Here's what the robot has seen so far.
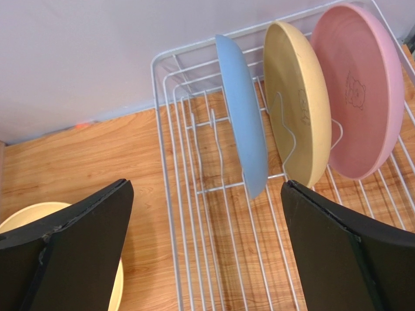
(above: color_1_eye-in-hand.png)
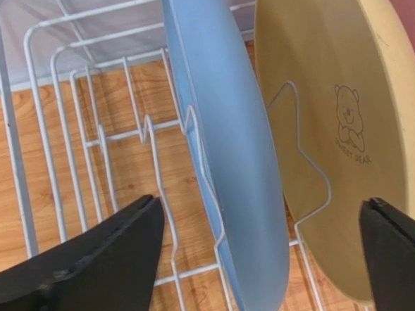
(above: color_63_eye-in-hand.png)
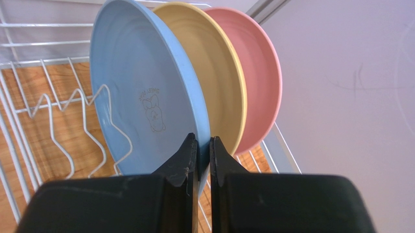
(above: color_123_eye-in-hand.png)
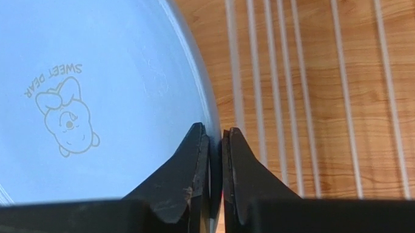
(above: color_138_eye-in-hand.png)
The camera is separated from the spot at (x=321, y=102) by 311 millimetres.
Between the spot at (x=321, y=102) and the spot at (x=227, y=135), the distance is 199 millimetres.
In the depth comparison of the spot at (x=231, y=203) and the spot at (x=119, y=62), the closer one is the spot at (x=231, y=203).
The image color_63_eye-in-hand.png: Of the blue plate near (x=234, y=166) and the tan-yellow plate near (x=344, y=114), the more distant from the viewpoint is the tan-yellow plate.
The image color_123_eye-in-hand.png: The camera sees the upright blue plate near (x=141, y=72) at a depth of 183 millimetres.
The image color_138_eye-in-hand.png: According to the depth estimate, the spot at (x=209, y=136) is 129 millimetres from the camera.
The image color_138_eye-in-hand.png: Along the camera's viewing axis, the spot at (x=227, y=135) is 132 millimetres out.
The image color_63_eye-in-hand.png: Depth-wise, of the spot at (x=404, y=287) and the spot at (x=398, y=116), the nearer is the spot at (x=404, y=287).
